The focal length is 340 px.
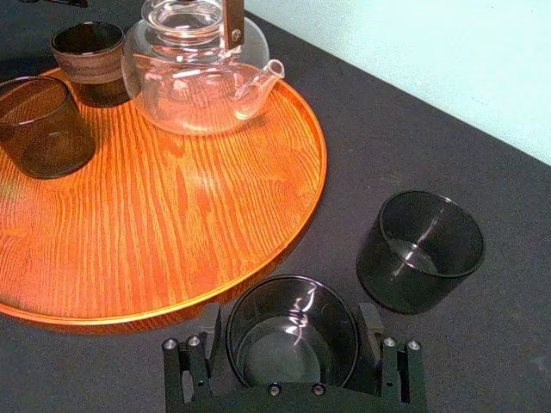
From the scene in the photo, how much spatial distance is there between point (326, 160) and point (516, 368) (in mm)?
200

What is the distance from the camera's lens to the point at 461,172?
319mm

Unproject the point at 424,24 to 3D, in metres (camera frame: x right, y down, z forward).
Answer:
(0.154, -0.197, 0.353)

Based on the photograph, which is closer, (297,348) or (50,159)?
(297,348)

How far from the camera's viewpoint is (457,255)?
0.227 meters

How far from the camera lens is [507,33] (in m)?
0.306

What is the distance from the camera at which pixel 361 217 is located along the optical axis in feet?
0.930

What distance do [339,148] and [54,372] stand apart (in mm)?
285

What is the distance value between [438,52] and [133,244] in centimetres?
35.6

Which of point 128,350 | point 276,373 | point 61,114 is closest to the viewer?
point 276,373

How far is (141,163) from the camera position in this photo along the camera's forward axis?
30.9 cm

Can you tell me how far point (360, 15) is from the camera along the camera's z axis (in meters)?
0.399

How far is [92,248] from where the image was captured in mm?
252

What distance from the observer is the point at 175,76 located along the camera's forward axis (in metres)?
0.288

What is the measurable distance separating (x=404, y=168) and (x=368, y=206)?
6.3cm

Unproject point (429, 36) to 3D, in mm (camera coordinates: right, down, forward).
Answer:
(161, -186, 356)

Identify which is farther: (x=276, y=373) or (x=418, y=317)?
(x=418, y=317)

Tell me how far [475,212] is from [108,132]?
35.0 centimetres

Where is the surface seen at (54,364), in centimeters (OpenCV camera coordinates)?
(-13.5, 9.3, 20.4)

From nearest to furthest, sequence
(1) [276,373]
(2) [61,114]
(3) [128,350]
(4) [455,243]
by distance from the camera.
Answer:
(1) [276,373]
(3) [128,350]
(4) [455,243]
(2) [61,114]

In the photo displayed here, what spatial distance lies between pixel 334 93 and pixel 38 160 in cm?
30.2

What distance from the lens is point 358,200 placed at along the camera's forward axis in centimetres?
29.5

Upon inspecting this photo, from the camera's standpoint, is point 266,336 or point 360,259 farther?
point 360,259
